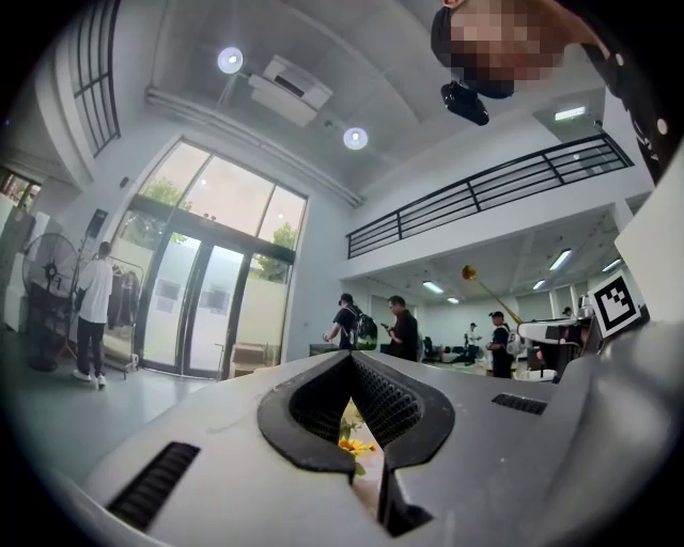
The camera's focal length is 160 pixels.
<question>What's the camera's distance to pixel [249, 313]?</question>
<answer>Pixel [249, 313] sits about 260.3 cm away.</answer>
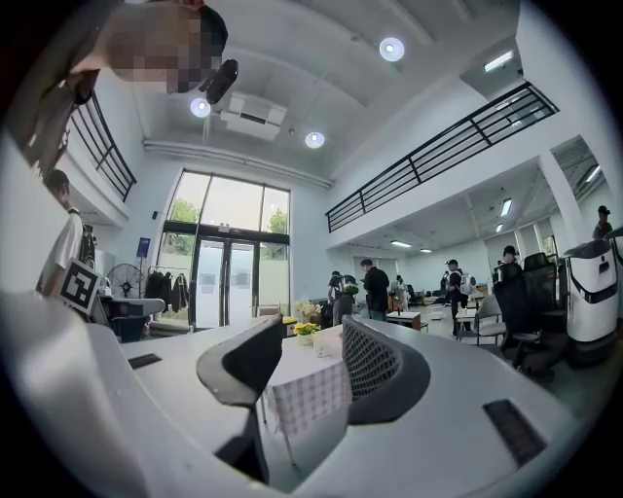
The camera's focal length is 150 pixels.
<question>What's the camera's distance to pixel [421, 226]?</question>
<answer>Pixel [421, 226] sits about 353.9 cm away.</answer>
